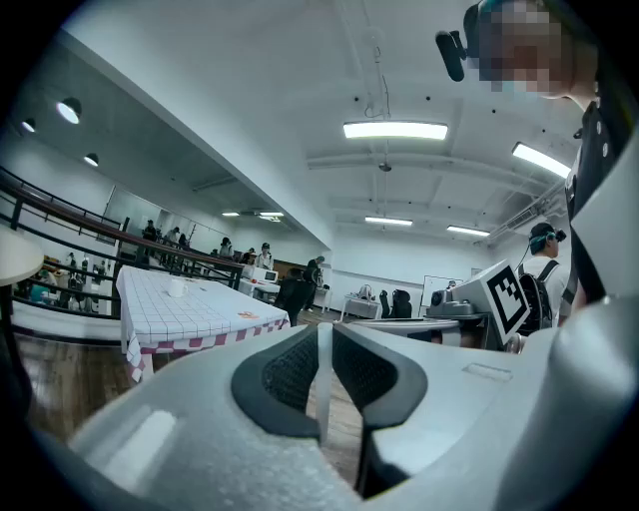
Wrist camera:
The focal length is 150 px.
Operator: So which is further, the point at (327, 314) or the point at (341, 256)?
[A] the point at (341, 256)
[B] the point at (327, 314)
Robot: A
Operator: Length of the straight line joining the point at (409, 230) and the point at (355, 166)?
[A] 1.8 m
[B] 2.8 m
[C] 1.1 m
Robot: B
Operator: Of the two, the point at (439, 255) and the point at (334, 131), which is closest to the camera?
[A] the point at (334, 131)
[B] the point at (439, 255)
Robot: A
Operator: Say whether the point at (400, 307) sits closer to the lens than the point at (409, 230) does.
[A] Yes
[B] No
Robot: A
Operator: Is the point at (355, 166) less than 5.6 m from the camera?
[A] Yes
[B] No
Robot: A
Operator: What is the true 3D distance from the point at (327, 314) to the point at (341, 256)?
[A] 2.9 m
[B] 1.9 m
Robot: B
